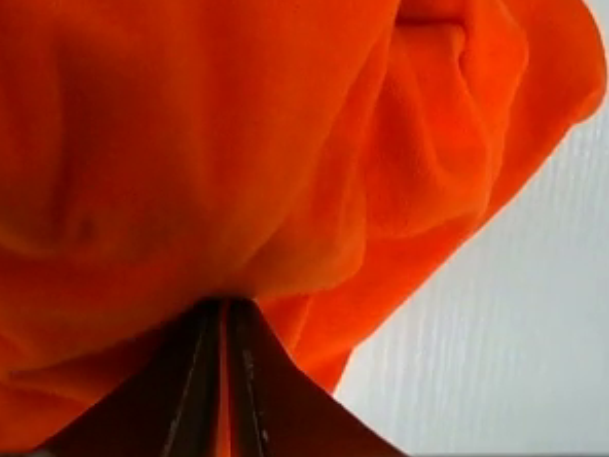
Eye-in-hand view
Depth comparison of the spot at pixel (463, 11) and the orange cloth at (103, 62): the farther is the spot at pixel (463, 11).
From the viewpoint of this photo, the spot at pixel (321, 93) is 11.3 cm away.
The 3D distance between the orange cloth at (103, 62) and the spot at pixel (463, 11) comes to 8.8 cm.
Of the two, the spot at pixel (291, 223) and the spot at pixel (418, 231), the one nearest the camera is the spot at pixel (291, 223).
